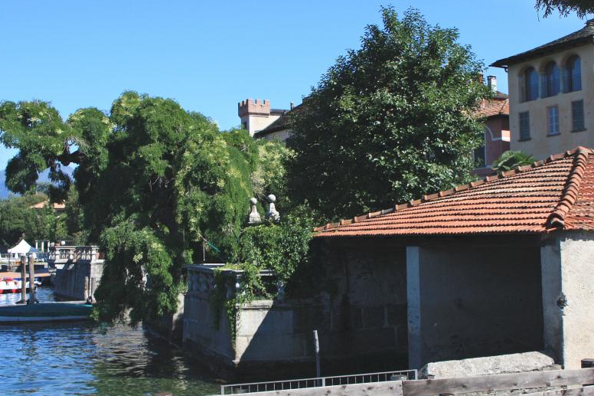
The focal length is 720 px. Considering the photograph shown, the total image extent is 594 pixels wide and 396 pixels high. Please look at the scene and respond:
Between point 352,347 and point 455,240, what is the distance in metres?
6.81

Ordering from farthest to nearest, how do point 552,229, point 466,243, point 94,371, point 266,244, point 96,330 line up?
1. point 96,330
2. point 94,371
3. point 266,244
4. point 466,243
5. point 552,229

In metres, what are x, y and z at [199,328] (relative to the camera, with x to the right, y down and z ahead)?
(-3.29, 4.39, 24.15)

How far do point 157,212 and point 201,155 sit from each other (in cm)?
347

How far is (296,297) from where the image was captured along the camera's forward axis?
65.2ft

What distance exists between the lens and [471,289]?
15.6 meters

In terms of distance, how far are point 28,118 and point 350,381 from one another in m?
18.1

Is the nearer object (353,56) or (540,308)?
(540,308)

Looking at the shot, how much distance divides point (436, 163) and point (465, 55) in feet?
12.4

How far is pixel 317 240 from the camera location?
19900 millimetres

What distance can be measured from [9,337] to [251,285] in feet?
64.7

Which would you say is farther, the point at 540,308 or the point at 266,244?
the point at 266,244

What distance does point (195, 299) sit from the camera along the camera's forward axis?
24.6 meters

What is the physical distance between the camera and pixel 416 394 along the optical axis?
7874 mm

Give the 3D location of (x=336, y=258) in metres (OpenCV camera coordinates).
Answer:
(1.11, 1.70, 20.12)

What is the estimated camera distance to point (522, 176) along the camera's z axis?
55.2 feet

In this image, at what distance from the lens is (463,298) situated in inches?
608

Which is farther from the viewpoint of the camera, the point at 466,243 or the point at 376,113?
the point at 376,113

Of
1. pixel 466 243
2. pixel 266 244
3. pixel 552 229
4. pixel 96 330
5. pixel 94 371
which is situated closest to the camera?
pixel 552 229

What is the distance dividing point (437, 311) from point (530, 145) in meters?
27.8

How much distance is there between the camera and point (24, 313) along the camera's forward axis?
38.5 m

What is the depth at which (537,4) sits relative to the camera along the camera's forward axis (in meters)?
9.12

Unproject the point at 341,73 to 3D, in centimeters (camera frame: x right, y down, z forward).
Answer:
(142, -399, 2304)
